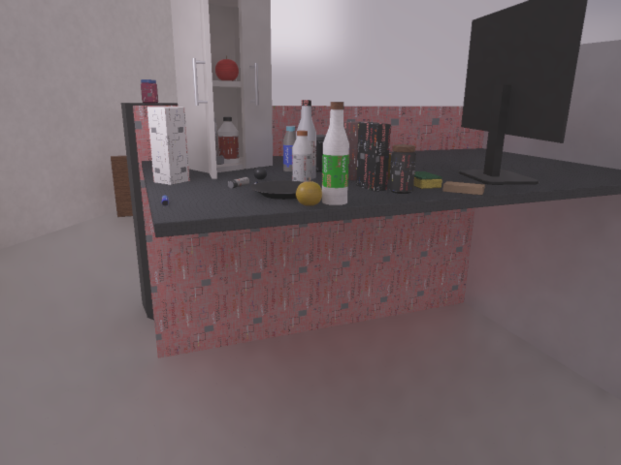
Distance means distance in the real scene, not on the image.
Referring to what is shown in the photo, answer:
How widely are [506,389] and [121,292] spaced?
6.713 feet

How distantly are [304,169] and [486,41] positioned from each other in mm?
766

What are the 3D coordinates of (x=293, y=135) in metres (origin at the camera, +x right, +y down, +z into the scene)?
(-0.056, -0.320, 1.489)

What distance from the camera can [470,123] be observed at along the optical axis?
1595 mm

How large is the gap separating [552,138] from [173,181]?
100.9cm

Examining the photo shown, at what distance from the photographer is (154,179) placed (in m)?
1.298

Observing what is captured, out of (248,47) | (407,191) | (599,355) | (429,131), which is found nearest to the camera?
(407,191)

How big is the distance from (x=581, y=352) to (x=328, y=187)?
1461 mm

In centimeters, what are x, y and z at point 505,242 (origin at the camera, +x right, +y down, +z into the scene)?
(93.7, 4.9, 218.9)

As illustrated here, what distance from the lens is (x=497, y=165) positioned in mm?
1391

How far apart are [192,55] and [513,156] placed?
1.384 meters

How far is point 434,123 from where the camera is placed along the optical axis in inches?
83.97

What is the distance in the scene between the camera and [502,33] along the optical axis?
137.2 centimetres

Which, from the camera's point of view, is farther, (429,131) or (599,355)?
(429,131)

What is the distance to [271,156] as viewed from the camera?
5.283 ft

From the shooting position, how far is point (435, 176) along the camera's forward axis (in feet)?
4.141

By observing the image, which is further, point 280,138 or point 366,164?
point 280,138

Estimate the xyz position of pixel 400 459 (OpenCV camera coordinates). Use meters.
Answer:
(0.281, 0.714, 1.425)

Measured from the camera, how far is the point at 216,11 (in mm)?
1546

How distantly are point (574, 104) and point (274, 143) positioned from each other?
119.7 cm

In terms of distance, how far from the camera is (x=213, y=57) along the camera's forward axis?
1.575 m

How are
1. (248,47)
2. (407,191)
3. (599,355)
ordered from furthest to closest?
(599,355)
(248,47)
(407,191)
